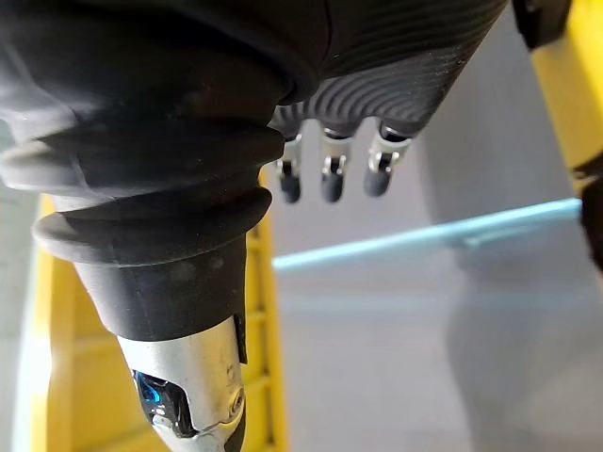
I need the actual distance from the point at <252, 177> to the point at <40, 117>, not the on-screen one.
4.0 centimeters
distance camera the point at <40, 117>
4.6 centimeters
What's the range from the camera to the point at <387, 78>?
8.8 centimeters
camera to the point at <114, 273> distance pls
6.3 centimeters
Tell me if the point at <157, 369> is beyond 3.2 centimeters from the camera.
Yep
